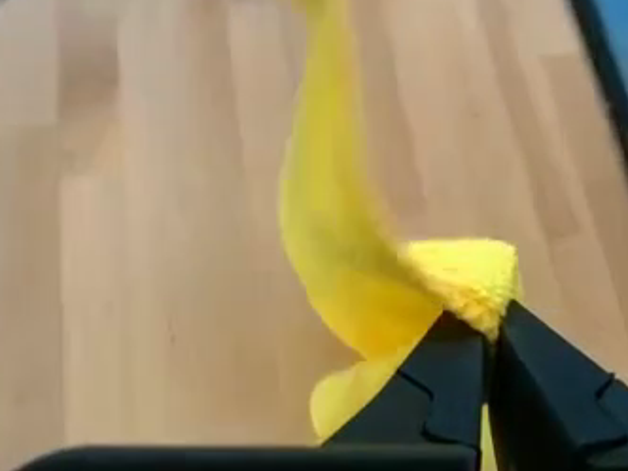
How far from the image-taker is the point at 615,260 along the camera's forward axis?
1.607 feet

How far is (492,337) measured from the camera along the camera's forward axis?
0.09 metres

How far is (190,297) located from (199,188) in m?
0.09

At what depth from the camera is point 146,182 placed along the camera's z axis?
0.52 meters

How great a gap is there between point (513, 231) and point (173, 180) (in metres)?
0.28

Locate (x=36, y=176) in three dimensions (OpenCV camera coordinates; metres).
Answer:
(-0.212, -0.046, 0.527)

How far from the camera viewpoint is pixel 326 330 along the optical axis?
478mm

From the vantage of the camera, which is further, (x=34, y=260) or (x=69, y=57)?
(x=69, y=57)

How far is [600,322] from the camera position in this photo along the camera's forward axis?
0.47 m

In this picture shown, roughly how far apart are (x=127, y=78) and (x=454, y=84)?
28.6 cm

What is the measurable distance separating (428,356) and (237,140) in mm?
472

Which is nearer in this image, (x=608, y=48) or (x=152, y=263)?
(x=152, y=263)

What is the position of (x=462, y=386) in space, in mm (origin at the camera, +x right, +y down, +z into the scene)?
(17, 18, 70)

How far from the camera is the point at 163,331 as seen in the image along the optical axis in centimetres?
48.1

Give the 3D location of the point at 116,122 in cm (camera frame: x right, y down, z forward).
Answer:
(-15.9, -9.4, 54.3)

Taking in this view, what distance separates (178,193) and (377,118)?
0.583ft

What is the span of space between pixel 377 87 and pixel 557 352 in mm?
498

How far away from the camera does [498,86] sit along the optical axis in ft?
1.81

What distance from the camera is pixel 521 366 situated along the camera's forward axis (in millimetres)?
76

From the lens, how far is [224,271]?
496 mm
